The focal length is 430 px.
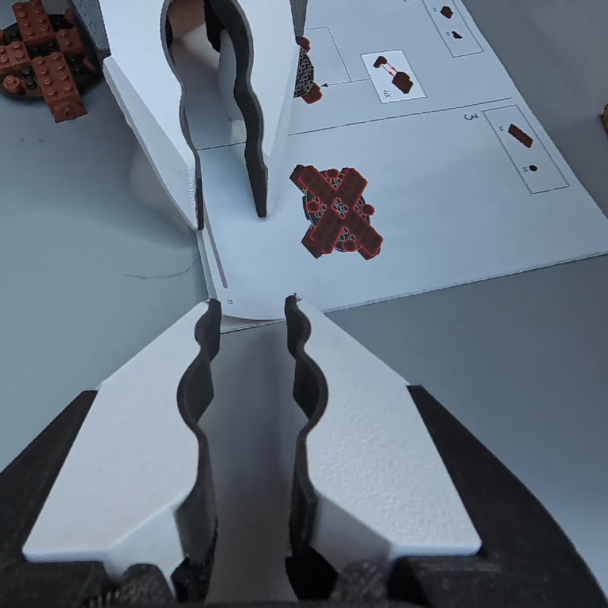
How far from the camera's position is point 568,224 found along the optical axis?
0.676ft

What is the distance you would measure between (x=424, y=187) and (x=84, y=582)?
0.653 feet

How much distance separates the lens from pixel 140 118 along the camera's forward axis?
0.15 metres

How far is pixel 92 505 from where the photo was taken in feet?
0.21

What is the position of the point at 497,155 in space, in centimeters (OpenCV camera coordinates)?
(8.9, -6.9, 22.3)

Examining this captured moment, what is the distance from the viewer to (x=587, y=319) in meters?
0.18

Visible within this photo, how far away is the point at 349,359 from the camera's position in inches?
4.13

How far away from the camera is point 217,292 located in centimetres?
17.3

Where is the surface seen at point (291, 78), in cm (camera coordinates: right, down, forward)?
(-0.7, -8.6, 17.5)

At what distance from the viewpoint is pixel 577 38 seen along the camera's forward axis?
0.27 meters

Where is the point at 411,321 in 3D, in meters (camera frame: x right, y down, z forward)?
(0.041, 0.008, 0.177)

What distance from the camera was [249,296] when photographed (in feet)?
0.57

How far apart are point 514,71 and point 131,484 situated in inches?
10.85

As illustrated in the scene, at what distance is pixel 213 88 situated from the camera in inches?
9.00
